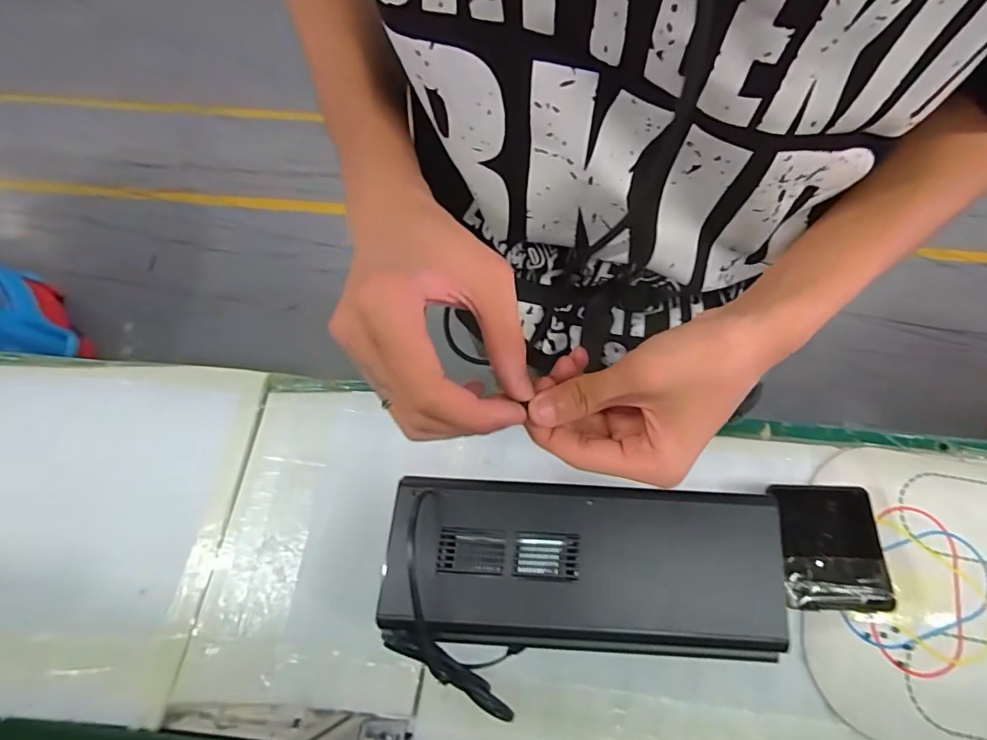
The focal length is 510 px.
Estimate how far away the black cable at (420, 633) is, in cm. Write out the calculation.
Edges: (406, 533), (513, 720)
Actual size ≈ 20.1 cm
Size in the image = sqrt((513 - 406)^2 + (720 - 533)^2) = 215 px
Distance = focal length * actual size / size in the image = 510 * 20.1 / 215 = 47.7 cm
